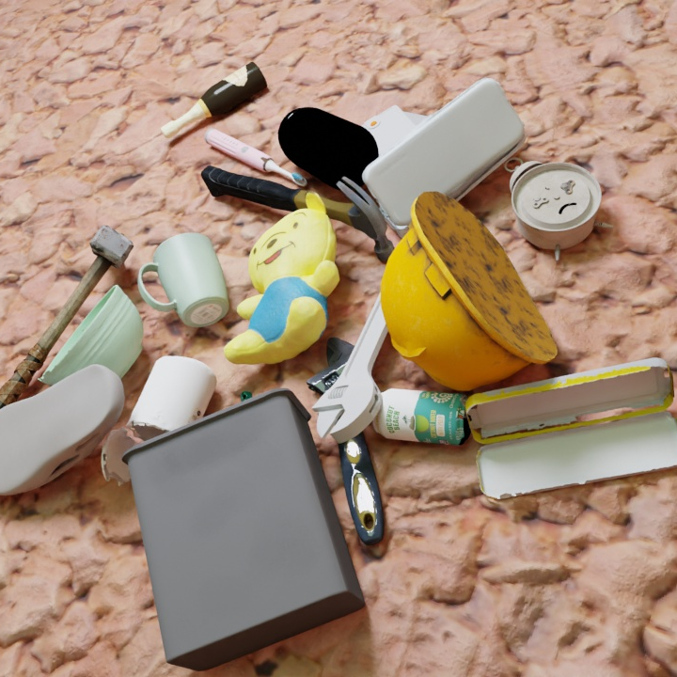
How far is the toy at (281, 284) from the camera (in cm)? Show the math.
Opposite edges: (314, 192), (268, 363)
True size ≈ 21.9 cm
Size in the image = √((314 − 268)² + (363 − 192)²) = 177 px
Focal length ≈ 860 px
Depth = focal length × true size ÷ size in the image = 860 × 21.9 ÷ 177 = 106.4 cm
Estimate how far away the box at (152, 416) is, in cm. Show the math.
Opposite edges: (198, 360), (118, 483)
True size ≈ 17.2 cm
Size in the image = √((198 − 118)² + (483 − 360)²) = 147 px
Depth = focal length × true size ÷ size in the image = 860 × 17.2 ÷ 147 = 100.6 cm
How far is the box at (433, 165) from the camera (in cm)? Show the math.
Opposite edges: (366, 187), (510, 103)
True size ≈ 20.8 cm
Size in the image = √((510 − 366)² + (187 − 103)²) = 167 px
Depth = focal length × true size ÷ size in the image = 860 × 20.8 ÷ 167 = 107.1 cm
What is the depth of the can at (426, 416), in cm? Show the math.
Opposite edges: (373, 422), (469, 430)
True size ≈ 10.4 cm
Size in the image = √((469 − 373)² + (430 − 422)²) = 96 px
Depth = focal length × true size ÷ size in the image = 860 × 10.4 ÷ 96 = 93.2 cm
